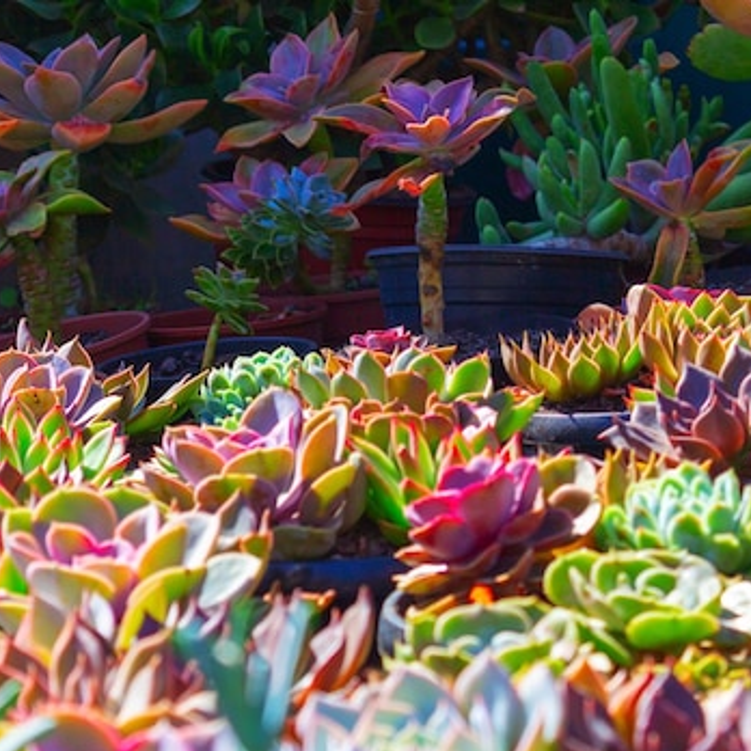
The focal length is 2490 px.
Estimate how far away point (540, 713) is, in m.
0.856
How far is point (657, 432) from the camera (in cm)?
112.1
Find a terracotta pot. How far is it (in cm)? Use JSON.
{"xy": [260, 324], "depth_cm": 166.8}
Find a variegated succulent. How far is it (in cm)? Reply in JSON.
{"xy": [134, 555], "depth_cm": 98.4}
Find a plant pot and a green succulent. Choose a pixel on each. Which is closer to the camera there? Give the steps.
Plant pot: at (501, 285), depth ≈ 154.4 cm
Green succulent: at (654, 601), depth ≈ 95.4 cm
Depths: 95.4 < 154.4
Answer: green succulent
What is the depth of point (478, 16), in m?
1.940
